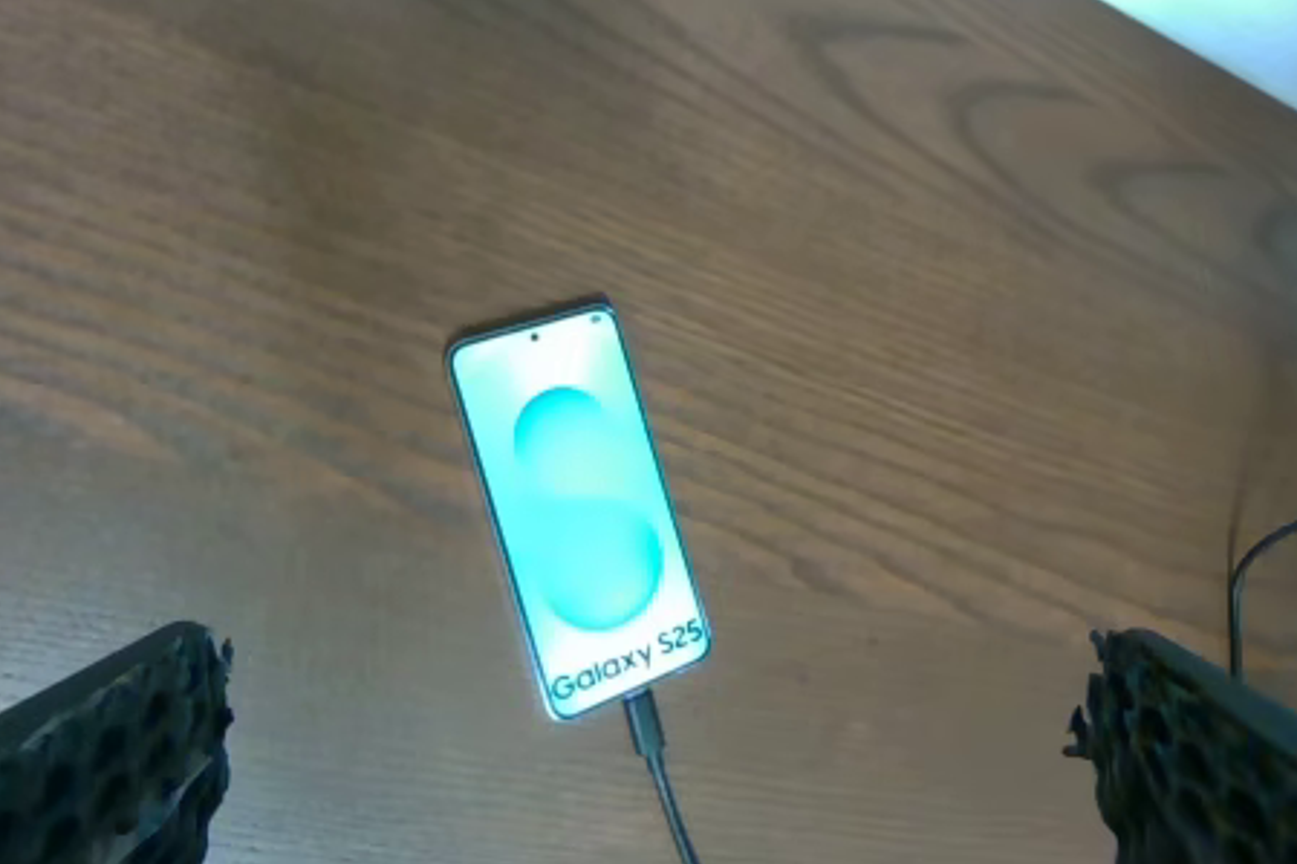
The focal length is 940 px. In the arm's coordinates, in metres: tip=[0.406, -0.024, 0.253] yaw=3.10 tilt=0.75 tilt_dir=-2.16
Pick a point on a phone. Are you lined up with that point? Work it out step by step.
Phone: at (561, 437)
Going straight down, the gripper lands at: (329, 557)
Error right in the image ≈ 0.081 m
Error up in the image ≈ 0.043 m
Image right, in the arm's axes = (cos(yaw), sin(yaw)) = (cos(3.10), sin(3.10)) = (-0.999, 0.042)
Image up, in the arm's axes = (-sin(yaw), cos(yaw)) = (-0.042, -0.999)
Move = error right × image right + error up × image up = 0.081 × (-0.999, 0.042) + 0.043 × (-0.042, -0.999) = (-0.083, -0.040) m
Goal = tip + move = (0.406, -0.024) + (-0.083, -0.040) = (0.323, -0.064) m
Length of the move = √((-0.083)² + (-0.040)²) = 0.092 m
Lined up (within 0.02 m)? 0.092 ≥ 0.02, so no
